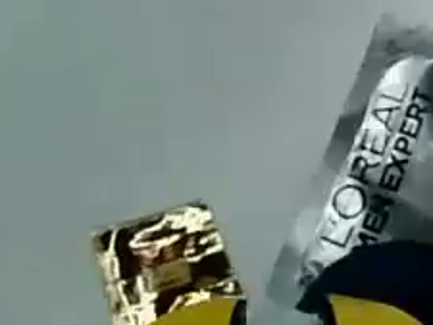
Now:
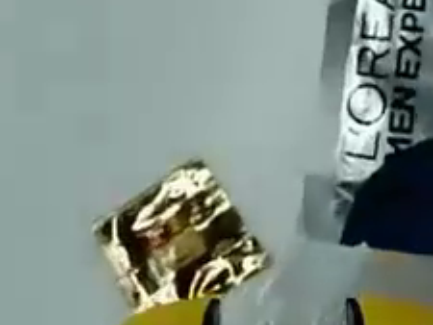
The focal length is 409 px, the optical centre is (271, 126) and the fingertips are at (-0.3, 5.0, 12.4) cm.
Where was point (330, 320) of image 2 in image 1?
out of view
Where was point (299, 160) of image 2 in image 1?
[282, 229]
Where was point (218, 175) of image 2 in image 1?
[215, 221]
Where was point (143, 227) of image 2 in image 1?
[139, 247]
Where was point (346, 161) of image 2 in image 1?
[320, 243]
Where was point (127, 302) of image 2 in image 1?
[110, 308]
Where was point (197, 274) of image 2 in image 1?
[177, 299]
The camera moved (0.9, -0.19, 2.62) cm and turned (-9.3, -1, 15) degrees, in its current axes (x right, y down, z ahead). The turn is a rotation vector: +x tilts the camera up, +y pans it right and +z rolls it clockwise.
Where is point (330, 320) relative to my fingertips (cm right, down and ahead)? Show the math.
In image 1: out of view, so can't triangulate
Estimated depth ≈ 14.8 cm
Right of the camera ≈ 2.3 cm
Down from the camera ≈ 7.7 cm
From the fingertips = (right, down, depth) - fingertips = (2.3, 7.7, 14.8) - (-0.3, 5.0, 12.4) = (2.6, 2.7, 2.4) cm
Would the fingertips close on that exact spot? no
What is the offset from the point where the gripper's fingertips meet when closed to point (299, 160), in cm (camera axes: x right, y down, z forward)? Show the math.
In image 1: (282, 229)
Lens distortion: small
Corrected for the turn = (282, 229) rotated by (9.3, 1, -15) degrees = (306, 154)
Parallax in x = 306 - 299 = 7 px, too small to triangulate
Estimated depth ≈ 18.7 cm
Right of the camera = (x - centre x) * depth / focal length = (299 - 271) * 18.7 / 409 = 1.3 cm
Down from the camera = (y - centre y) * depth / focal length = (160 - 126) * 18.7 / 409 = 1.6 cm
From the fingertips = (right, down, depth) - fingertips = (1.3, 1.6, 18.7) - (-0.3, 5.0, 12.4) = (1.6, -3.4, 6.3) cm
Would the fingertips close on that exact spot? no
